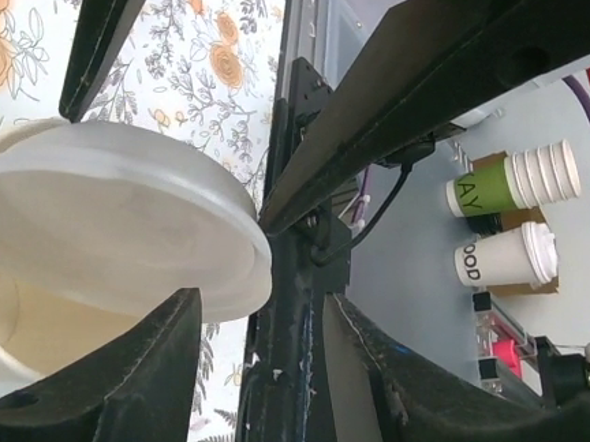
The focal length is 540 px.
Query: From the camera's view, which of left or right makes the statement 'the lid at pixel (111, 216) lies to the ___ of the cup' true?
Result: left
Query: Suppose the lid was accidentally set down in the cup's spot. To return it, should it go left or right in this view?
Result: left
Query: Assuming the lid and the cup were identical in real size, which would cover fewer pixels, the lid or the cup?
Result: the cup
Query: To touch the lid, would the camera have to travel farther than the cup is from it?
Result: no
